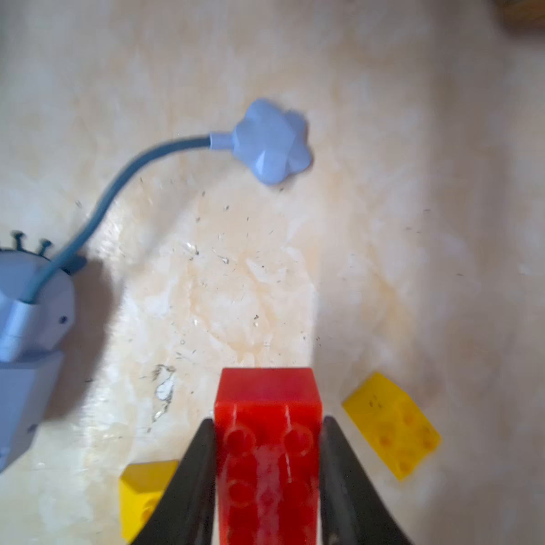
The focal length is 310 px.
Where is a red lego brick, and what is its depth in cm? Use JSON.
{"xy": [269, 405], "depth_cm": 8.8}
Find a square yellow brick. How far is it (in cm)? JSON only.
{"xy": [390, 421], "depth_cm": 16.0}
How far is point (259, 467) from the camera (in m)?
0.09
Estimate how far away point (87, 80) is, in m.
0.19
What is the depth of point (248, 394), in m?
0.09
